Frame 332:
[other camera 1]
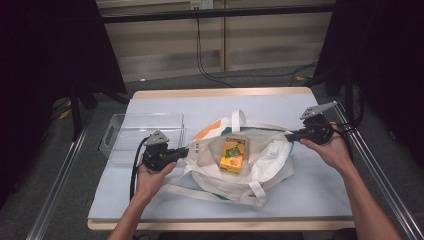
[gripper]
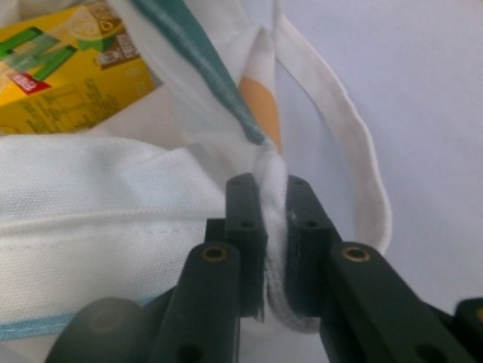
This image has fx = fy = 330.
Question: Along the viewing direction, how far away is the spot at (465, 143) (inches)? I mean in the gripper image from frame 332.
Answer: 8.4 in

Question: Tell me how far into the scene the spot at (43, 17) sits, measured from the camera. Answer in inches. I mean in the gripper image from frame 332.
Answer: 8.1 in

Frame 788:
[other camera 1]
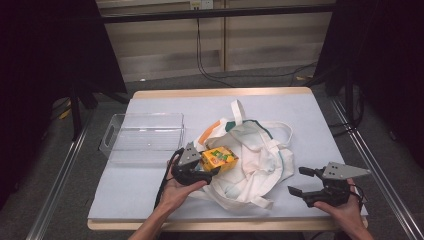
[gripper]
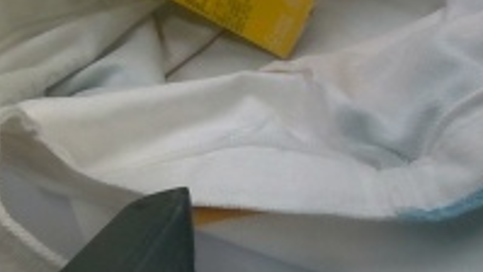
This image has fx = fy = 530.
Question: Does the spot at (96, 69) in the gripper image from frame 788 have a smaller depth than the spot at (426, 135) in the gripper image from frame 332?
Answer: No

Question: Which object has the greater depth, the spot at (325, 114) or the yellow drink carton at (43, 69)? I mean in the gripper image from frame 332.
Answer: The spot at (325, 114)

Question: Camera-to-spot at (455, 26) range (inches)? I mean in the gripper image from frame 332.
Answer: 10.3 in

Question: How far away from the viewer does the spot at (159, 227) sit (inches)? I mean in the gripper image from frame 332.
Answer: 5.8 in

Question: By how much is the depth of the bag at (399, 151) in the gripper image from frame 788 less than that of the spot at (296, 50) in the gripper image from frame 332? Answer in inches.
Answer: 3.2 in

